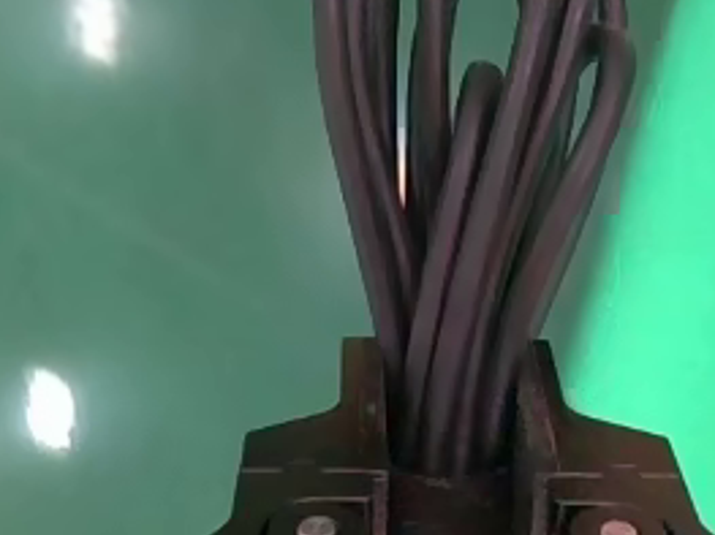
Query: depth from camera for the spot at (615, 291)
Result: 515 millimeters
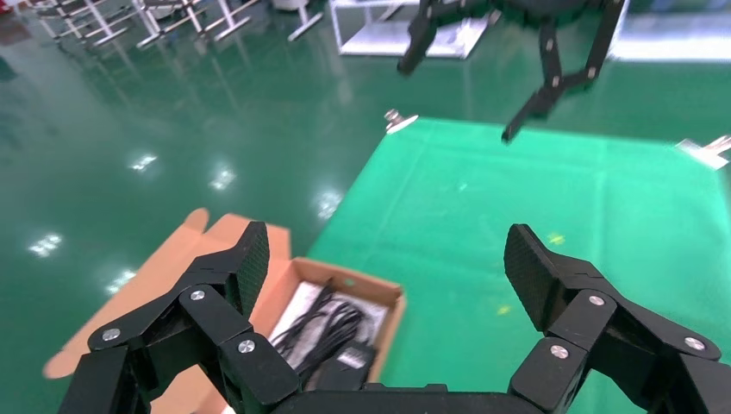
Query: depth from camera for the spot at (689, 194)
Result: 599 millimeters
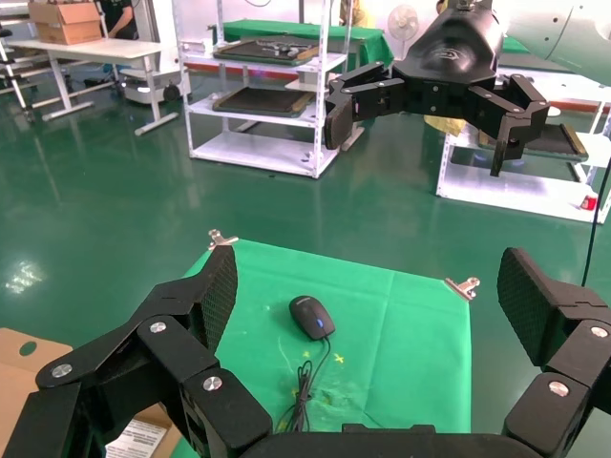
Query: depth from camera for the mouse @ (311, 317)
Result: 781 millimeters
